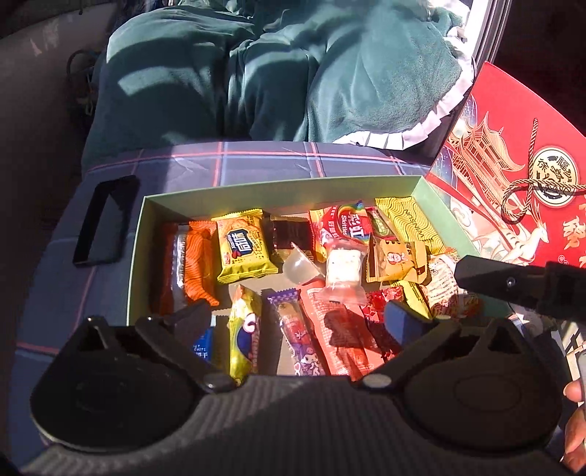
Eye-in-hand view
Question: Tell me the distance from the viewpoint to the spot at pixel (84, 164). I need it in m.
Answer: 0.440 meters from the camera.

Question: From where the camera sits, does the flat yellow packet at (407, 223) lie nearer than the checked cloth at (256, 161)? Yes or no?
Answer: Yes

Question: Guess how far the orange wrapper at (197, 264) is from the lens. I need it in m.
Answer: Approximately 0.269 meters.

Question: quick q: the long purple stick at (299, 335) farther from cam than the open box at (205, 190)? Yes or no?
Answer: No

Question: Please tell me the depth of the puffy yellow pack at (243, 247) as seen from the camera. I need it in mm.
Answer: 292 millimeters.

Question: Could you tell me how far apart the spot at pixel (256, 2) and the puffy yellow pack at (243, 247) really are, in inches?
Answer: It comes to 37.8 inches.

